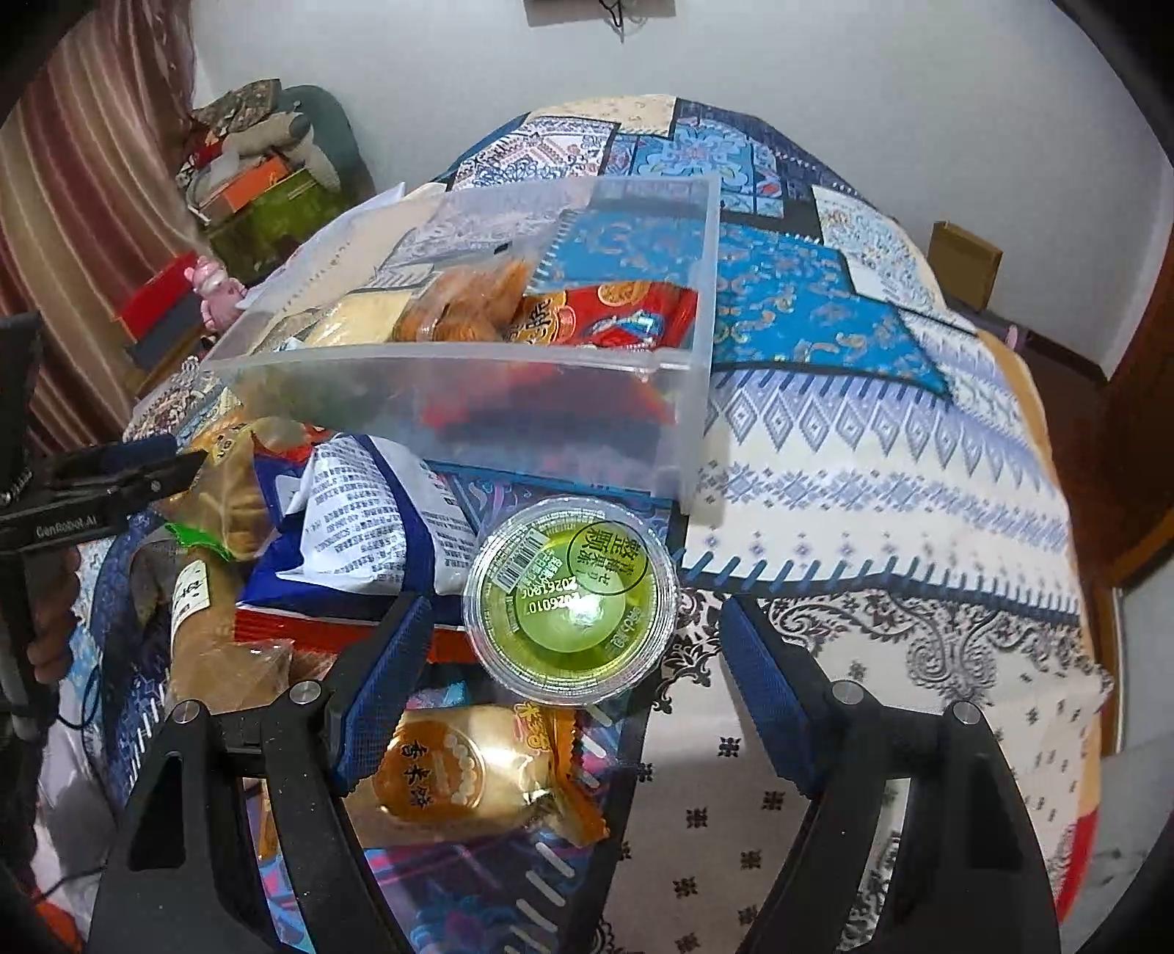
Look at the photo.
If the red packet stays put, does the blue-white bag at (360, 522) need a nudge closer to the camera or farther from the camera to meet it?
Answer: farther
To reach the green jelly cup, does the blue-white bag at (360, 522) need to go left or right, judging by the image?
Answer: right
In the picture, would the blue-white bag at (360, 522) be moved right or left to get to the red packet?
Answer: right
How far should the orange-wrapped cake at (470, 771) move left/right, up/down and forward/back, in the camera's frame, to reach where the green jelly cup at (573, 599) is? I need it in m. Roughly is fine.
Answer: 0.03 m right; 0.04 m up; 0.02 m forward
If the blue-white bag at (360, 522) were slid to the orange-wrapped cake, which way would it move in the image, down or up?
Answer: down
